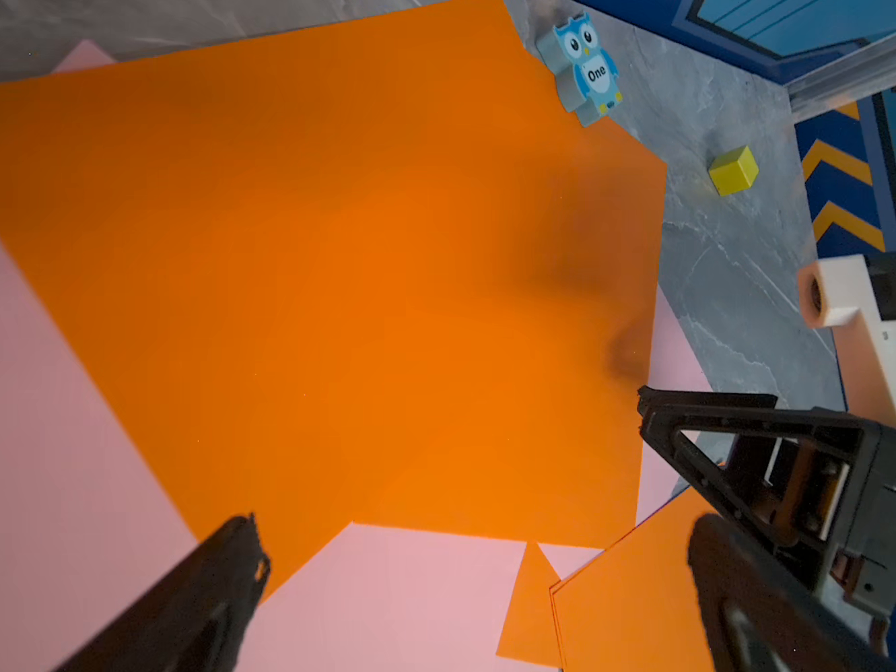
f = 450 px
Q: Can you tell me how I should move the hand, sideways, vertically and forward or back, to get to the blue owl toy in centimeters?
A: 6.7cm to the right; 8.1cm up; 29.8cm forward
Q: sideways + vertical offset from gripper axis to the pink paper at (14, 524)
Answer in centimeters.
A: 15.7cm to the left; 5.0cm down
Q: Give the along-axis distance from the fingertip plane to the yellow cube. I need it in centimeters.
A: 36.8cm
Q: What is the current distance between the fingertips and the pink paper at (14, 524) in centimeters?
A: 17.0cm
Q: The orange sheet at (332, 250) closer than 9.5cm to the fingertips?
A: No
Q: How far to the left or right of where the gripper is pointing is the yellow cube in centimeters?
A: 24.3cm to the right
